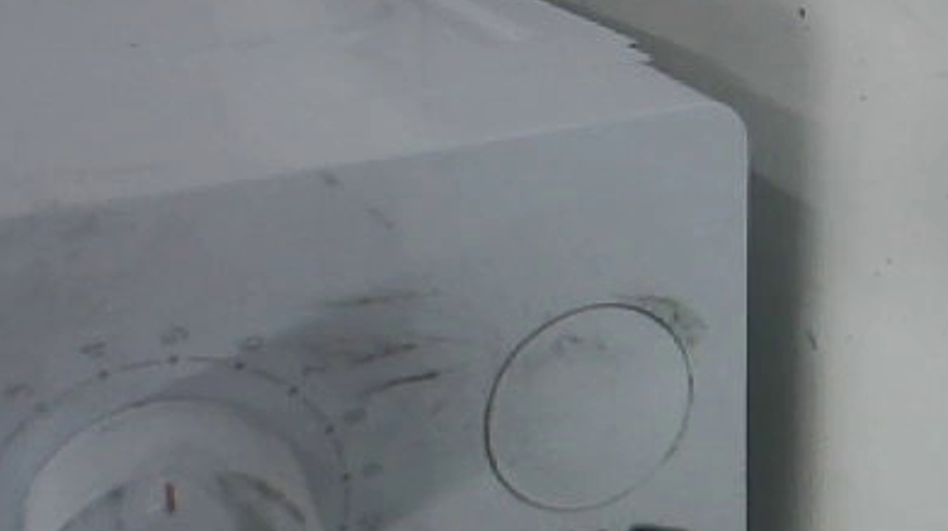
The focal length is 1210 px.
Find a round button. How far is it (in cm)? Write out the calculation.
Location: (587, 403)
Opposite edges: (498, 475), (677, 341)
Size in pixels = sqrt((677 - 498)^2 + (475 - 341)^2) = 224 px
True size ≈ 3.5 cm
Distance from the camera = focal length * true size / size in pixels = 1210 * 3.5 / 224 = 18.9 cm
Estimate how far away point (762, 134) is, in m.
0.219
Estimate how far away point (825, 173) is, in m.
0.202
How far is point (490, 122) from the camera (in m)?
0.177
